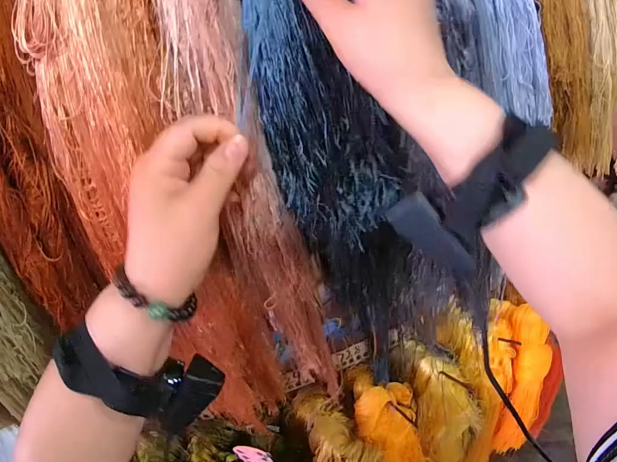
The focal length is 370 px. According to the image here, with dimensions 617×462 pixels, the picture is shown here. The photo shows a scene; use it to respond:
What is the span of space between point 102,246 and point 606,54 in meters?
0.627

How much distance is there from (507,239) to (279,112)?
0.611 ft

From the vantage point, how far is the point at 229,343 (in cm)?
38.9

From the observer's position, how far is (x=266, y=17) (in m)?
0.233

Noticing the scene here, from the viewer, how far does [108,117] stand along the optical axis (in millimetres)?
246

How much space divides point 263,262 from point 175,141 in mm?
171

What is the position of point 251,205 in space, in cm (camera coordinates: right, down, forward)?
(-5.0, -2.2, 32.0)

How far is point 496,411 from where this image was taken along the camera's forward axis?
630 mm

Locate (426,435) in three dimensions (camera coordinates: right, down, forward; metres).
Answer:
(0.223, 0.410, 0.619)

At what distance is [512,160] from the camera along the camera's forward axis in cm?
18.0

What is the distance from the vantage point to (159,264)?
0.691 feet

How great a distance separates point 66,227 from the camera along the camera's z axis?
30.0 cm

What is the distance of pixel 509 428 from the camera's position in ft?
2.194

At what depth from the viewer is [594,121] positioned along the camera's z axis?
37.7cm

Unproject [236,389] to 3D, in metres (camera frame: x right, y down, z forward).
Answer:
(-0.090, 0.197, 0.419)
